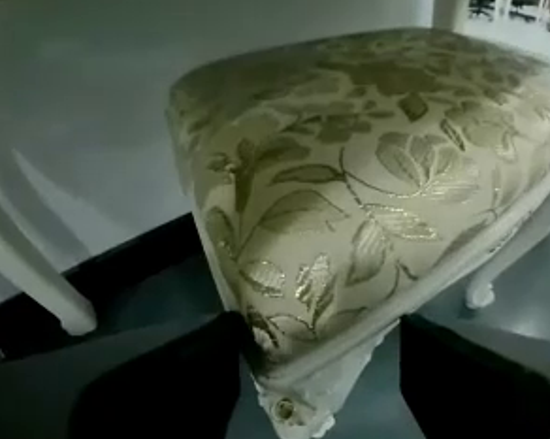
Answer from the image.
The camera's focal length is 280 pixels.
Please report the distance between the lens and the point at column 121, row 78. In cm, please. Its depth is about 35.8 cm.
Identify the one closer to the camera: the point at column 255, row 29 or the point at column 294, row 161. The closer one is the point at column 294, row 161.
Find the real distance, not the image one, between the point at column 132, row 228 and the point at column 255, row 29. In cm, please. approx 41.6 cm
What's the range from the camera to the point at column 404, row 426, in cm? Around 35.4 cm.
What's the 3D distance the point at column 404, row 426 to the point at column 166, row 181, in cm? Roughly 55.0 cm in a straight line.
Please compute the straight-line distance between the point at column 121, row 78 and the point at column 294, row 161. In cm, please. Straight line: 38.7 cm.
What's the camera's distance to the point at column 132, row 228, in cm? About 52.1 cm from the camera.
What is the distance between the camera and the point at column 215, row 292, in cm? Close to 54.4 cm.
